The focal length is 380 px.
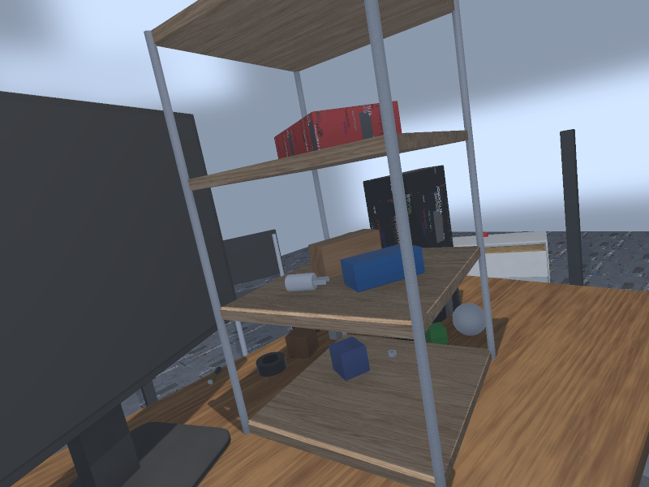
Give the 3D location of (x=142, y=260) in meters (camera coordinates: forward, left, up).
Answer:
(0.497, 0.240, -0.023)

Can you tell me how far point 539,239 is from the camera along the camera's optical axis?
188.0cm

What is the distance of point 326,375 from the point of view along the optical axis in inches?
23.67

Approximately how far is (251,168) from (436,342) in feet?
1.49

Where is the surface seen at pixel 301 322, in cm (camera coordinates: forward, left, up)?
(41.1, 2.5, -8.6)

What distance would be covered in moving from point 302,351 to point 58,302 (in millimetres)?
409

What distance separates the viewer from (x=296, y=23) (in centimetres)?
44.1

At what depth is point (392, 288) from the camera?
0.44 metres

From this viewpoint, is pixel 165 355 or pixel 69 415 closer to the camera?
pixel 69 415

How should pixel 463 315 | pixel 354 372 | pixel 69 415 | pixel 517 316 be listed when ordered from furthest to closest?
pixel 517 316
pixel 463 315
pixel 354 372
pixel 69 415

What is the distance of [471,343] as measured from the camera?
2.107 feet

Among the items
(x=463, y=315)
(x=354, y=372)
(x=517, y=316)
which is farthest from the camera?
(x=517, y=316)

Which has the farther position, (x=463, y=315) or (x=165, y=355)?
(x=463, y=315)

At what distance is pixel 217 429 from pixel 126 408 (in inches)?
87.07

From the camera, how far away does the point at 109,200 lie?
18.16 inches

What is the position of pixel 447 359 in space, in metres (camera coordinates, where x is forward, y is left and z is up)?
(0.581, -0.190, -0.180)

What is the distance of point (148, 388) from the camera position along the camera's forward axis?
6.611 ft

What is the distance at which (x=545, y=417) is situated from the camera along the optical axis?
44.6cm

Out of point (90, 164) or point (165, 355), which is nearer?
point (90, 164)

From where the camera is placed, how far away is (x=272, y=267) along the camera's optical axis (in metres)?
2.74

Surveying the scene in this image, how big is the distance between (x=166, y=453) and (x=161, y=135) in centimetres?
43.8

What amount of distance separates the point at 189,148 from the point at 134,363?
1.091 feet

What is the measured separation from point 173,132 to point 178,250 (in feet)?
0.62
